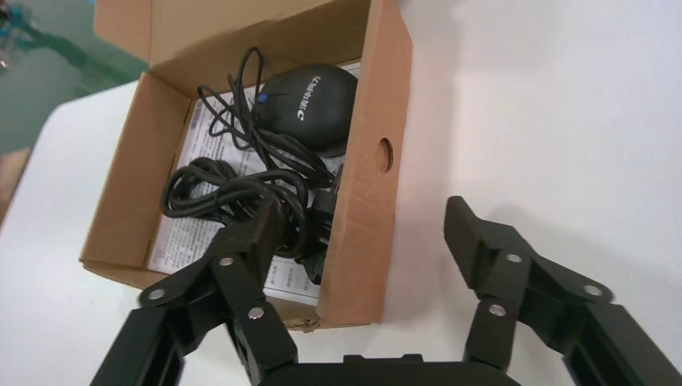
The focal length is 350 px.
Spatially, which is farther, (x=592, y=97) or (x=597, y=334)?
(x=592, y=97)

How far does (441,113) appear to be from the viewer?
0.638 ft

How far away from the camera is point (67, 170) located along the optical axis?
43.5 cm

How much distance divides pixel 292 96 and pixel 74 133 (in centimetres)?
40.8

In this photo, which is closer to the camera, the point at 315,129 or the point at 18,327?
the point at 315,129

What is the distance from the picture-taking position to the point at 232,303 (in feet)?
0.298

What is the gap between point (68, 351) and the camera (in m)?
0.333

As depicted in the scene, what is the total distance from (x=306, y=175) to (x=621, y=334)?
160 millimetres

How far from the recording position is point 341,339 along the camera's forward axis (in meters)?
0.196

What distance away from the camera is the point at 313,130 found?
0.656 feet

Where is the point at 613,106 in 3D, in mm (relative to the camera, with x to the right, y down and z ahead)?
(118, -40, 152)

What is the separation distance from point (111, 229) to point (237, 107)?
14.2 centimetres

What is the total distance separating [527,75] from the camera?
17.4 cm

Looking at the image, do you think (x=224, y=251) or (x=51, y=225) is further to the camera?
(x=51, y=225)

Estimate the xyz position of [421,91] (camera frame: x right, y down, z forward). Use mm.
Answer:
(45, -62, 204)

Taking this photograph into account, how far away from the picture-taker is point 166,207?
266 mm

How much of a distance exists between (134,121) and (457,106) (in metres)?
0.248
